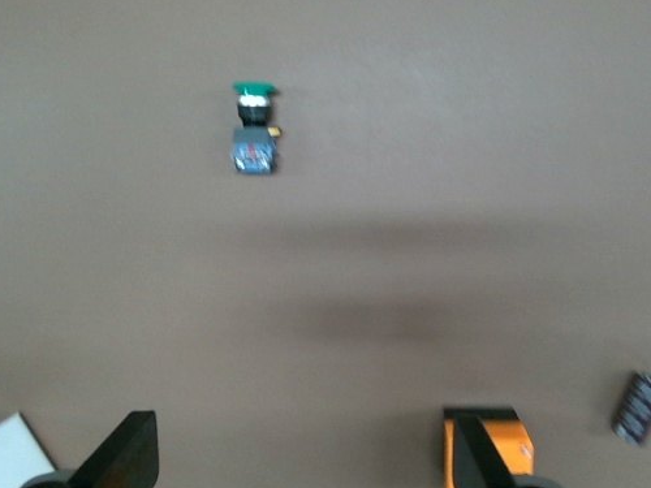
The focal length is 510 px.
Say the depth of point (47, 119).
~19.6 in
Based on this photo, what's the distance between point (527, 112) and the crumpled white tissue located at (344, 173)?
Crumpled white tissue not visible
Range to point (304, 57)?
~18.1 in
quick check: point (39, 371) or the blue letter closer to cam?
No blue letter in view
